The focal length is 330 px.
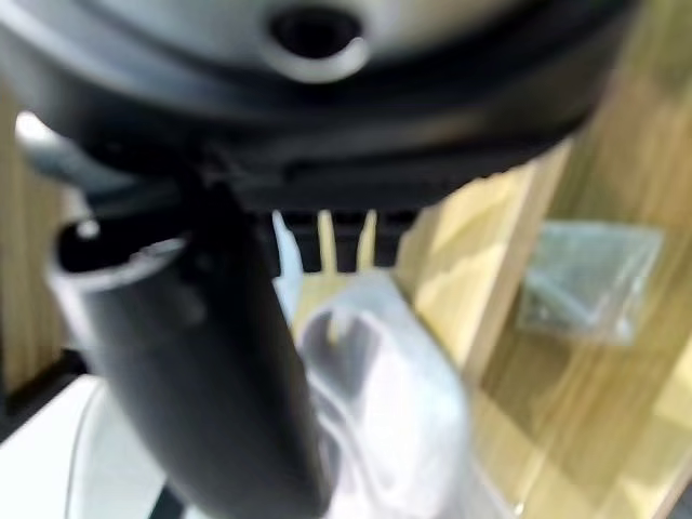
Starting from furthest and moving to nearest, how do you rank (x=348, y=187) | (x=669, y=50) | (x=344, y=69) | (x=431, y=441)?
(x=669, y=50), (x=431, y=441), (x=348, y=187), (x=344, y=69)

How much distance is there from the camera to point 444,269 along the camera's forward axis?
18.5 centimetres

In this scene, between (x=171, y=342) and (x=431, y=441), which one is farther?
(x=431, y=441)

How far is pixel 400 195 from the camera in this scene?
0.070 m

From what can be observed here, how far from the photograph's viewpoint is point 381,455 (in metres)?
0.161

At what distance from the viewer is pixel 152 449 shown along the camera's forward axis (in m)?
0.063

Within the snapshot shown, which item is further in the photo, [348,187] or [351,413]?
[351,413]

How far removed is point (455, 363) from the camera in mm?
158

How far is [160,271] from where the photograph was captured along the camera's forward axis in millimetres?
47

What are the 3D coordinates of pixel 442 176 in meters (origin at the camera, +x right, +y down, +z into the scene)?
(0.018, -0.017, 0.060)

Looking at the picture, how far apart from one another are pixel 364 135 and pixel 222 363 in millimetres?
43

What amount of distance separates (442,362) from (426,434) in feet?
0.115

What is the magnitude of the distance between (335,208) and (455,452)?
0.133 metres

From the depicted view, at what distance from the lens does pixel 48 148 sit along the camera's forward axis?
4.8cm

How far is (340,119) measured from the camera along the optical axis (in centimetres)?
4.7

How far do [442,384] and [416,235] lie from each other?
103mm

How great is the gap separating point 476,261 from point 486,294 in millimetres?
20

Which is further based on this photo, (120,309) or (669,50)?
(669,50)

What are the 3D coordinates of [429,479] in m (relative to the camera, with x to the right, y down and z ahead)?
(0.040, 0.097, 0.151)

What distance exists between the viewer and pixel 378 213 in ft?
0.362

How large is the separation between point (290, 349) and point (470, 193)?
14.7 cm

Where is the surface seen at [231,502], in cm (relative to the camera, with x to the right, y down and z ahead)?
(-2.4, 5.0, 7.0)

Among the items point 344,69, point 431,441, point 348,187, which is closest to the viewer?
point 344,69
